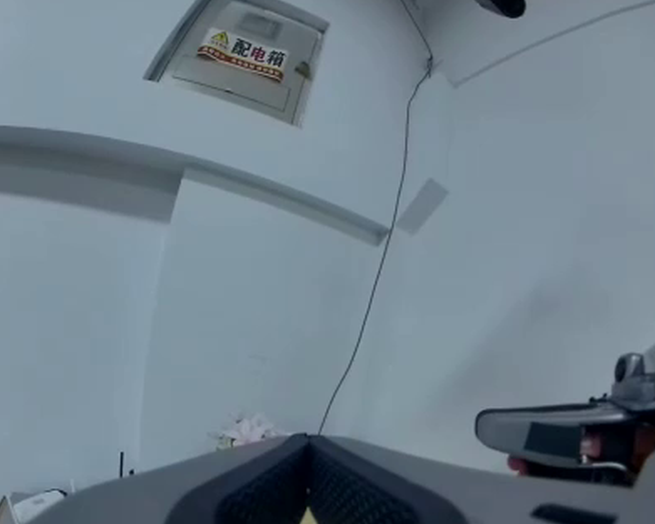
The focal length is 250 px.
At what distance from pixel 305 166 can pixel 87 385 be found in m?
0.913

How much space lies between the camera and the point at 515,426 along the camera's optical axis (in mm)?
119

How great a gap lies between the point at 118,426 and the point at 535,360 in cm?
116.0

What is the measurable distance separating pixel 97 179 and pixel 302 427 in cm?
100.9

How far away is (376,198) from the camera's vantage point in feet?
2.710

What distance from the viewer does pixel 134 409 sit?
0.549 metres

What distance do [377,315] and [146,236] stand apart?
772 mm

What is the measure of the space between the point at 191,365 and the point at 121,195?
0.535m

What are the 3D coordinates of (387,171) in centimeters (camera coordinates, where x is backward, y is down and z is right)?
(-85.8, -31.1, 20.5)

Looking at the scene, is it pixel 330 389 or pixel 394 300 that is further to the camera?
pixel 394 300

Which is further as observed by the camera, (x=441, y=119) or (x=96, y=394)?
(x=441, y=119)

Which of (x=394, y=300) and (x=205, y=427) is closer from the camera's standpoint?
(x=205, y=427)

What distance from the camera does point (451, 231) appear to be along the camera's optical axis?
2.532 ft

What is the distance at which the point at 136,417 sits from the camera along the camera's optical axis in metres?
0.547

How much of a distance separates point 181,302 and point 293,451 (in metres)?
0.619

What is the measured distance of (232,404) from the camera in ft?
2.032

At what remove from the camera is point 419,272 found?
83.9cm

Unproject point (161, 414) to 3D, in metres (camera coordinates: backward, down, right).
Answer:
(-0.521, 0.403, -0.454)

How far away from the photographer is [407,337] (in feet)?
2.609

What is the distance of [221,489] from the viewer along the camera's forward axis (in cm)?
4.9

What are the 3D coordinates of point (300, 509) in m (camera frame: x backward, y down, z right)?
(-0.076, 0.106, -0.010)
